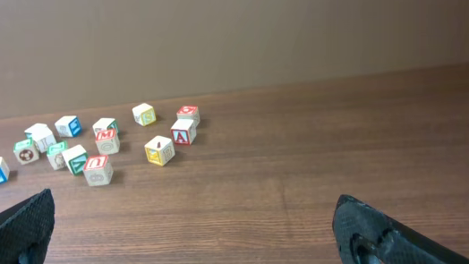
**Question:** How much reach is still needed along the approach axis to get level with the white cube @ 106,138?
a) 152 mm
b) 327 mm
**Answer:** b

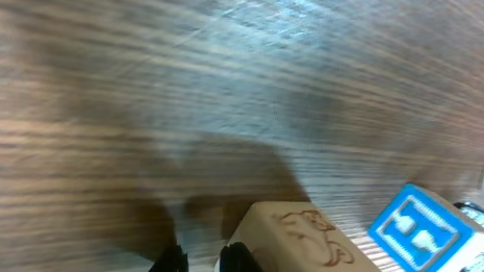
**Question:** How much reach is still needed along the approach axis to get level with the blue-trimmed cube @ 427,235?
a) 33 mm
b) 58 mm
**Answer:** a

